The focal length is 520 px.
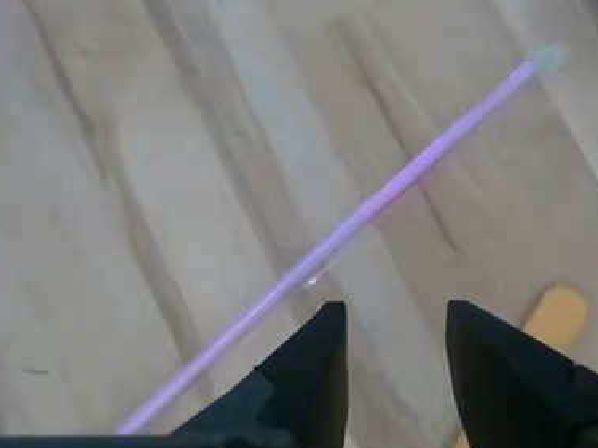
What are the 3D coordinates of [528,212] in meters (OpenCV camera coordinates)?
(0.096, -0.005, 0.208)

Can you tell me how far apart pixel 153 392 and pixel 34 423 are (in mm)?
48

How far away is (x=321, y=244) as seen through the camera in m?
0.213

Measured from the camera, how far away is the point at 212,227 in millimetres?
218

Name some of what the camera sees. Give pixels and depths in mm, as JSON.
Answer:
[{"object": "purple straw", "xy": [346, 228], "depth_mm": 212}]

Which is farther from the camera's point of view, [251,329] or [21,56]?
[21,56]

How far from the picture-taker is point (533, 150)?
0.212 m

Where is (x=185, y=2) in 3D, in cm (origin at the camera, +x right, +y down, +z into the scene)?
(-5.0, -9.9, 23.6)

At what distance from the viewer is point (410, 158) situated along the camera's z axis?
216 mm

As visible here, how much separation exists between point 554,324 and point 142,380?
0.164 m

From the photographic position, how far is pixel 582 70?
0.708 feet

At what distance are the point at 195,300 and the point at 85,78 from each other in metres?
0.109

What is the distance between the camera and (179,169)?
0.733 ft

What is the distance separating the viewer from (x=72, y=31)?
23.8cm

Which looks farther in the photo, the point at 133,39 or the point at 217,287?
the point at 133,39

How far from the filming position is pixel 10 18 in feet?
0.791

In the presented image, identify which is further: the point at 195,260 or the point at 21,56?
the point at 21,56
